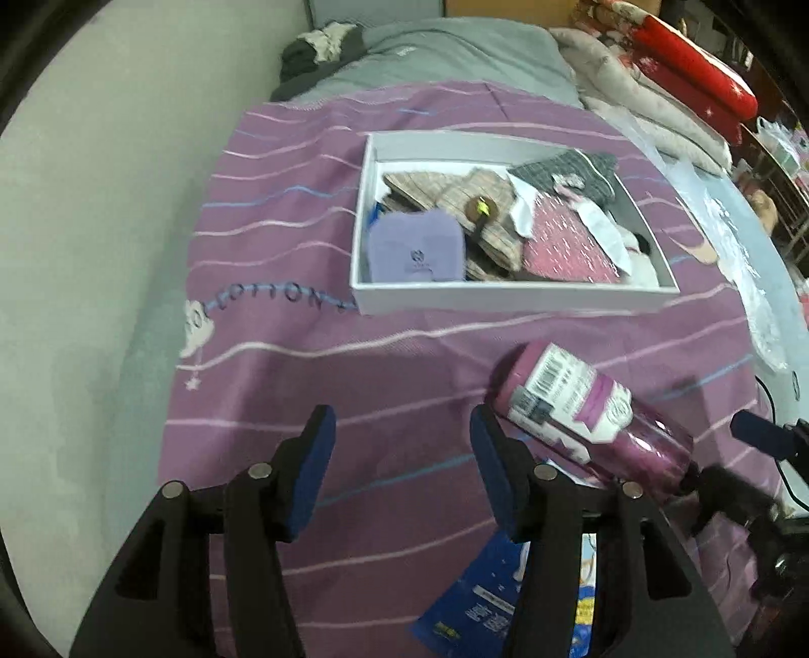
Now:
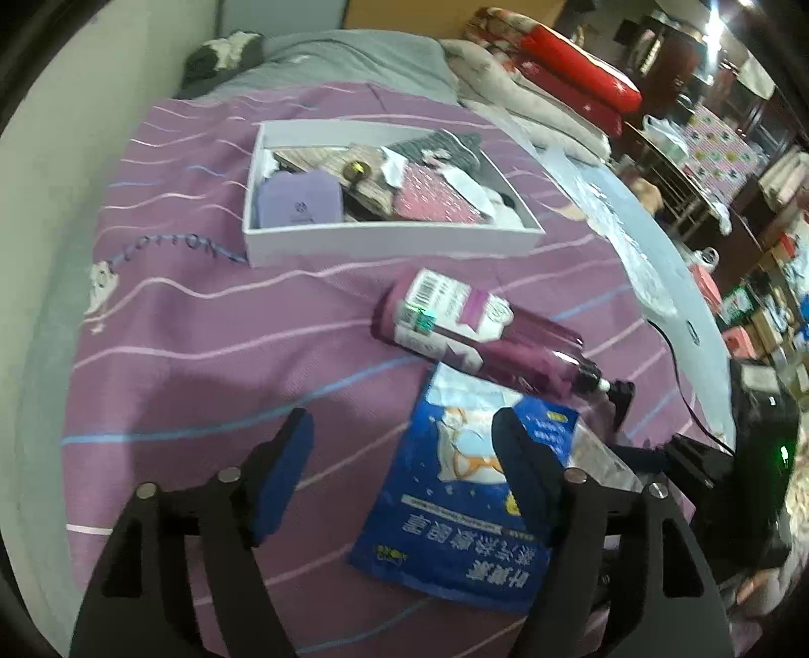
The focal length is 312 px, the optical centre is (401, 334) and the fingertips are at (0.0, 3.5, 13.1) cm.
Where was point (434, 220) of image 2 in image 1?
[567, 280]
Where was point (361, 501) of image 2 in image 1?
[438, 583]
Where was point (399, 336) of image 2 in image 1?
[513, 416]
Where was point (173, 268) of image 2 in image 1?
[272, 326]
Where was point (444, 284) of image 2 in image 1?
[568, 371]
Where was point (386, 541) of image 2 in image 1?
[447, 621]
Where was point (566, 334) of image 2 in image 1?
[679, 434]
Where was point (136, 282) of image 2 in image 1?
[232, 343]
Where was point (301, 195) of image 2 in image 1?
[418, 241]
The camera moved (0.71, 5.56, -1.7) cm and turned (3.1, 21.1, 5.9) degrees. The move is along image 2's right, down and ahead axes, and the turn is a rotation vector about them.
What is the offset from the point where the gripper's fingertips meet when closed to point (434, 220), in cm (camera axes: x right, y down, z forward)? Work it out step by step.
Same point in image 1: (567, 280)
Lens distortion: significant, but it mostly cancels in the depth
With the camera's turn undone = (567, 280) rotated by (-3.1, -21.1, -5.9) degrees = (434, 293)
Parallax in y = 293 - 220 = 73 px
Pixels from centre = 293 - 334 = -41 px
Depth = (focal length · move down - pixels from centre · move ahead) / parallax = (312 · 5.56 - (-41) · (-1.7)) / 73 = (1734.72 - 69.7) / 73 = 1665.02 / 73 = 22.8 cm
Right of the camera ≈ 2.6 cm
Down from the camera ≈ -8.7 cm
From the fingertips = (right, down, depth) - fingertips = (2.6, -8.7, 22.8) - (0.0, 3.5, 13.1) = (2.6, -12.2, 9.7) cm
Is that point where the fingertips would close? no
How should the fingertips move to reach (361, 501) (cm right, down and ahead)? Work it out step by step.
Same point in image 1: (438, 583)
Lens distortion: too large to triangulate
Estimated depth ≈ 13.8 cm
Right of the camera ≈ -2.0 cm
Down from the camera ≈ 8.3 cm
From the fingertips = (right, down, depth) - fingertips = (-2.0, 8.3, 13.8) - (0.0, 3.5, 13.1) = (-2.0, 4.8, 0.7) cm
Is that point where the fingertips would close? no
